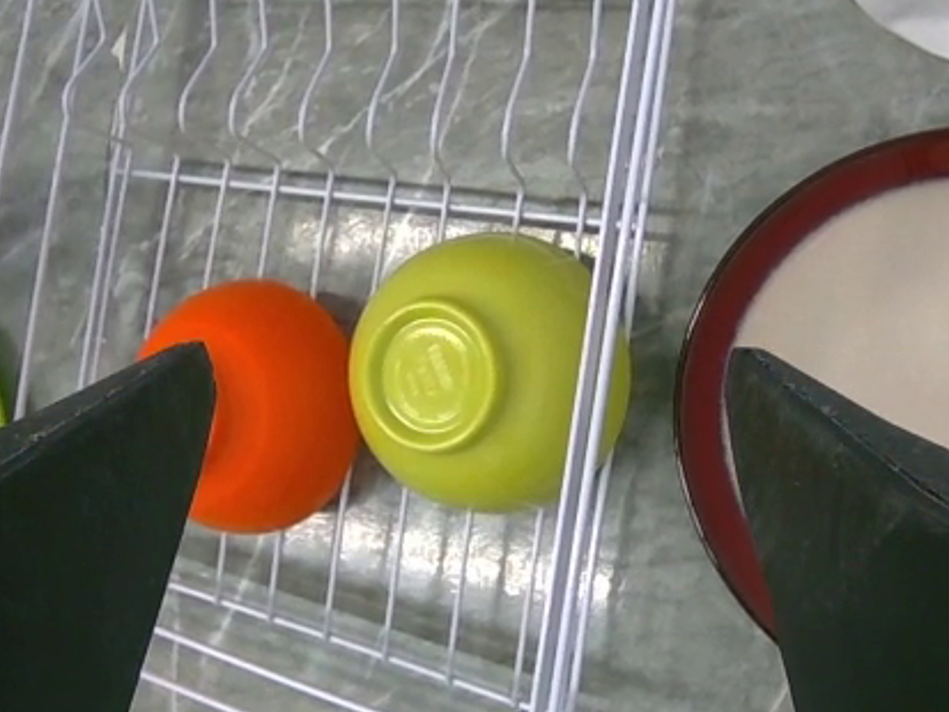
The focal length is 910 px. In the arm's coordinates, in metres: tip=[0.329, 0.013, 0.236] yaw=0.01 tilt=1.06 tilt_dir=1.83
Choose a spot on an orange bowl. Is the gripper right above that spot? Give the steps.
Orange bowl: at (281, 444)
Going straight down, the gripper lands at: (721, 371)
Offset right in the image ≈ -0.162 m
Offset up in the image ≈ -0.028 m
Image right, in the arm's axes = (cos(yaw), sin(yaw)) = (cos(0.01), sin(0.01)) = (1.000, 0.010)
Image up, in the arm's axes = (-sin(yaw), cos(yaw)) = (-0.010, 1.000)
Move = offset right × image right + offset up × image up = -0.162 × (1.000, 0.010) + (-0.028) × (-0.010, 1.000) = (-0.162, -0.030) m
Target = tip + move = (0.329, 0.013) + (-0.162, -0.030) = (0.167, -0.017) m
Distance to move = √((-0.162)² + (-0.030)²) = 0.165 m
Lined up (within 0.02 m)? 0.165 ≥ 0.02, so no
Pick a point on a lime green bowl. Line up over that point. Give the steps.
Lime green bowl: at (465, 352)
Going straight down, the gripper lands at: (721, 371)
Offset right in the image ≈ -0.070 m
Offset up in the image ≈ 0.007 m
Image right, in the arm's axes = (cos(yaw), sin(yaw)) = (cos(0.01), sin(0.01)) = (1.000, 0.010)
Image up, in the arm's axes = (-sin(yaw), cos(yaw)) = (-0.010, 1.000)
Move = offset right × image right + offset up × image up = -0.070 × (1.000, 0.010) + 0.007 × (-0.010, 1.000) = (-0.070, 0.006) m
Target = tip + move = (0.329, 0.013) + (-0.070, 0.006) = (0.259, 0.019) m
Distance to move = √((-0.070)² + 0.006²) = 0.070 m
Lined up to begin with (within 0.02 m)? 0.070 ≥ 0.02, so no
